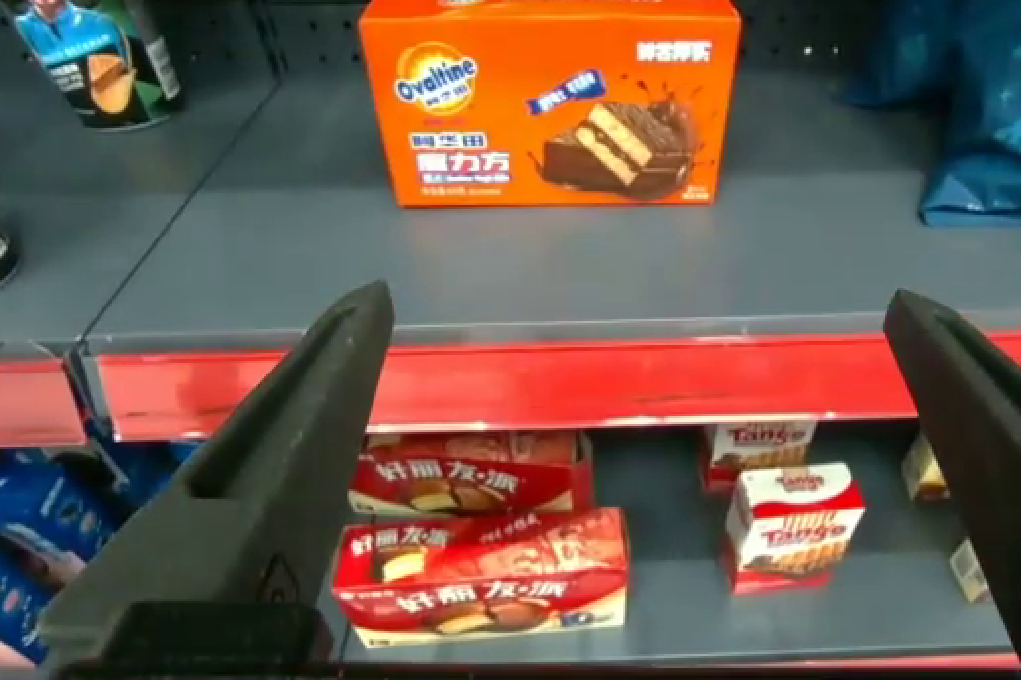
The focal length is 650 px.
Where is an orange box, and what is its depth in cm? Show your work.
Location: (537, 115)
Edge pixels: (375, 99), (728, 99)
Apparent span = 728 − 375 = 353 px
Physical span ≈ 18.8 cm
Depth = focal length × physical span ÷ apparent span = 650 × 18.8 ÷ 353 = 34.6 cm
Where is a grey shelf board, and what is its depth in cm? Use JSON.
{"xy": [891, 612], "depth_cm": 63.9}
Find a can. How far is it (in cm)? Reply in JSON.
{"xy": [85, 28], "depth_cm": 40.0}
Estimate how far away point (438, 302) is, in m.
0.318
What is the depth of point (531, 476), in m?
0.625
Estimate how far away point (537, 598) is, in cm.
57.2
